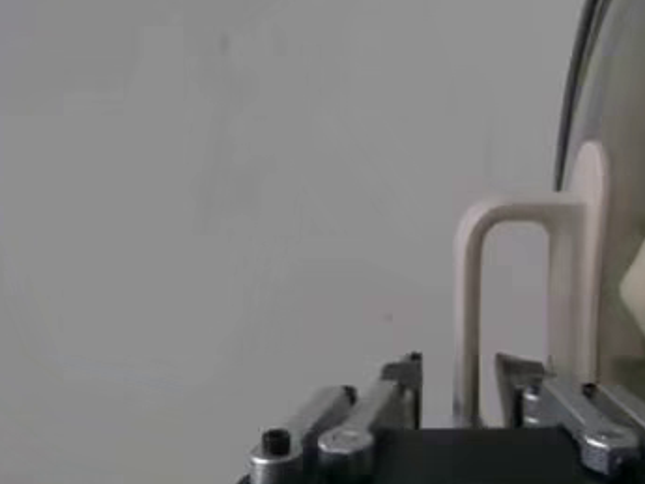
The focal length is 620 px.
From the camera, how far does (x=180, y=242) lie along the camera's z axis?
1.779 feet

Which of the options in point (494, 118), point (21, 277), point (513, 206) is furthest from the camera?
point (21, 277)

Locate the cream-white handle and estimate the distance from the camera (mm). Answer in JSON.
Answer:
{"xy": [526, 277], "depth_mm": 504}

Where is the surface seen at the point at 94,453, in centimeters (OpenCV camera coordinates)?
(-19.4, 18.3, 57.6)

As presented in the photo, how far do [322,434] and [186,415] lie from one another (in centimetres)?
41.8

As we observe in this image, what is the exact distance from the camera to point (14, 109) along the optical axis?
0.549 meters

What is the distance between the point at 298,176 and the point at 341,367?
0.167 meters

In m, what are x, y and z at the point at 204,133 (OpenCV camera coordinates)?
(-0.095, -0.090, 0.529)

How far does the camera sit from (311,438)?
16.8cm

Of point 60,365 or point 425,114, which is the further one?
point 60,365

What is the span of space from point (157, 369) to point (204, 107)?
226 millimetres

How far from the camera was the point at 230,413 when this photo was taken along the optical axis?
0.556 meters

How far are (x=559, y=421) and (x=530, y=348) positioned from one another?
1.181ft

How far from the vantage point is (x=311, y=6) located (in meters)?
0.505

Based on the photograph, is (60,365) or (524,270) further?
(60,365)

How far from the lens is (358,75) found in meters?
0.506

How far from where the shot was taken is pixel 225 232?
0.536 metres

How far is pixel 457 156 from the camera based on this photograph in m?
0.501
